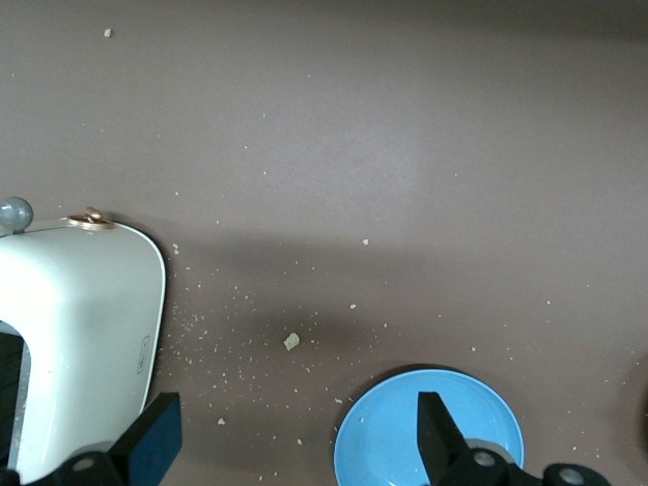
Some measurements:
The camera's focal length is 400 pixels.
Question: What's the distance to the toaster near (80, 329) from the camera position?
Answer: 27.9 centimetres.

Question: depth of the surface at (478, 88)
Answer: 39.7 centimetres.

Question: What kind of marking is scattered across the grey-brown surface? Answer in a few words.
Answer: Small pale crumbs or specks

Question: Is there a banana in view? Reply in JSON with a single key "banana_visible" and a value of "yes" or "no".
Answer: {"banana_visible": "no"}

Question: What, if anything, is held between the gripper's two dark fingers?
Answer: Nothing

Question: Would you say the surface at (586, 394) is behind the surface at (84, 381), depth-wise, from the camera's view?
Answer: Yes.

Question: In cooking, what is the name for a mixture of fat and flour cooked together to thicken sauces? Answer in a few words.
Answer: A roux

